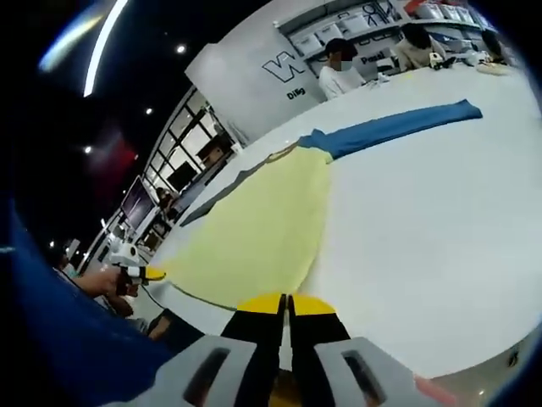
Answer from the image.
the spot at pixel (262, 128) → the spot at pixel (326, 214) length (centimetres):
303.0
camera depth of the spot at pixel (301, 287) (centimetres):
14.5
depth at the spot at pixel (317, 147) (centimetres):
36.3
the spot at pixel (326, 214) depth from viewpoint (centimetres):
19.8
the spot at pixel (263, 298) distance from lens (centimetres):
10.0
